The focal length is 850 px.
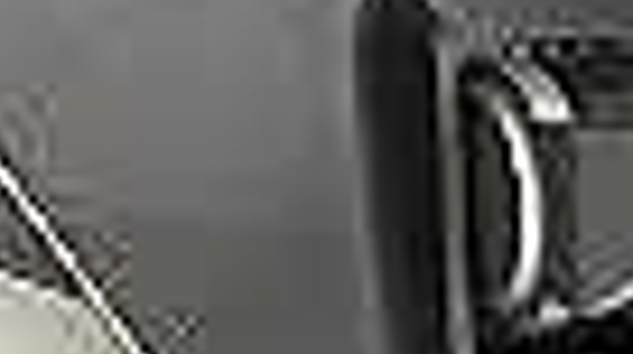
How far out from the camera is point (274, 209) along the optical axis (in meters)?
0.406

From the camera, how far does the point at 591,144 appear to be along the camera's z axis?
1.088ft

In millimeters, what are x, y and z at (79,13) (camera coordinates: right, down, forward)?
(-113, -78, 395)

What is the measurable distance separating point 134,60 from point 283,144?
0.268 feet

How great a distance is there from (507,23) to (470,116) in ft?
0.377

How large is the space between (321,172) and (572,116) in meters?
0.122

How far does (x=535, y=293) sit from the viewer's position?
37.1cm

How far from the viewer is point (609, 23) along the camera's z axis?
49.2cm

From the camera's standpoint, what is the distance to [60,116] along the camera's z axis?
1.291 ft

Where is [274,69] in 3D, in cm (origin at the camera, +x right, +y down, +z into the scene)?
(-2.0, -5.3, 40.8)

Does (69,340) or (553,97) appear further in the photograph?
(69,340)

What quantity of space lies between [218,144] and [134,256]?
0.210 ft

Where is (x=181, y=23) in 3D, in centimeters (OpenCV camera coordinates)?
(-6.5, -7.5, 40.3)

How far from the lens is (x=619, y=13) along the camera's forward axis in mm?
494

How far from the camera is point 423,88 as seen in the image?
39.5cm

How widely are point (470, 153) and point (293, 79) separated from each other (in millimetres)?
92

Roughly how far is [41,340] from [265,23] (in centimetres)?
41.9

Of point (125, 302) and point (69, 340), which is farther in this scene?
point (69, 340)

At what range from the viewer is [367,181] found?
0.411m

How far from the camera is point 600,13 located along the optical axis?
0.491 meters
